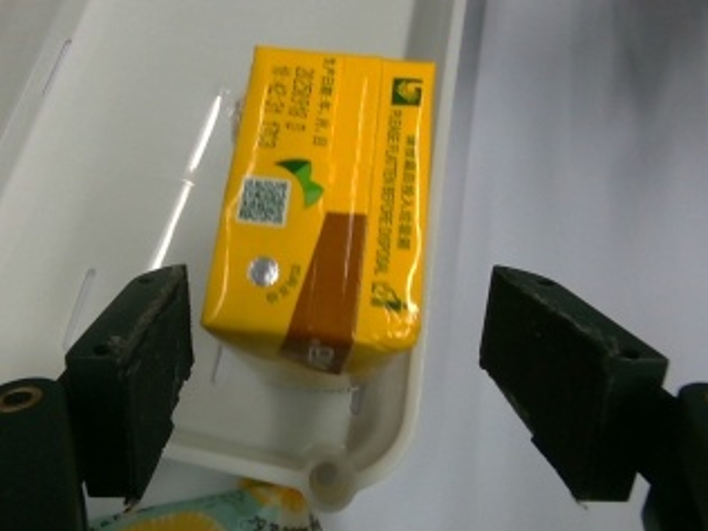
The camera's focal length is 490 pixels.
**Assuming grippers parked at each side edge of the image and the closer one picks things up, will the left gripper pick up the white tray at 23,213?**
yes

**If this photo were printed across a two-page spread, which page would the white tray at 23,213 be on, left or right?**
left

